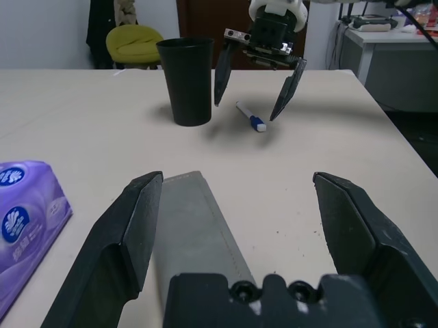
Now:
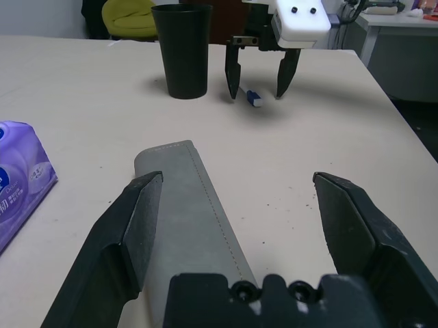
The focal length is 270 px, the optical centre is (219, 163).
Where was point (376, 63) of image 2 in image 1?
[374, 77]
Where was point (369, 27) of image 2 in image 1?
[364, 44]
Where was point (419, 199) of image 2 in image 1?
[424, 220]
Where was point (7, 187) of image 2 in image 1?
[27, 225]
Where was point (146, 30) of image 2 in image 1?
[149, 56]
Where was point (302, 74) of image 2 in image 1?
[302, 94]
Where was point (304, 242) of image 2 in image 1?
[313, 269]
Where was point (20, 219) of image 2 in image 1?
[39, 254]
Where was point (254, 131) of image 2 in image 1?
[259, 157]
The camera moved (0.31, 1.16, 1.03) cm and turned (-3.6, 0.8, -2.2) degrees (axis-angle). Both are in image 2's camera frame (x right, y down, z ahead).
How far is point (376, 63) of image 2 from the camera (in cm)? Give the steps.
Same point in image 1: (374, 77)
Lens distortion: small
With the camera's turn undone = (374, 77) rotated by (3.6, -0.8, 2.2) degrees = (376, 65)
Disparity in y = 65 - 63 = 2 px, too small to triangulate
Depth ~ 191.7 cm
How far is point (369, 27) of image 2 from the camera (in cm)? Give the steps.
Same point in image 1: (364, 44)
Lens distortion: small
With the camera's turn undone = (364, 44) rotated by (3.6, -0.8, 2.2) degrees = (368, 30)
Disparity in y = 30 - 27 = 3 px, too small to triangulate
Depth ~ 127.3 cm
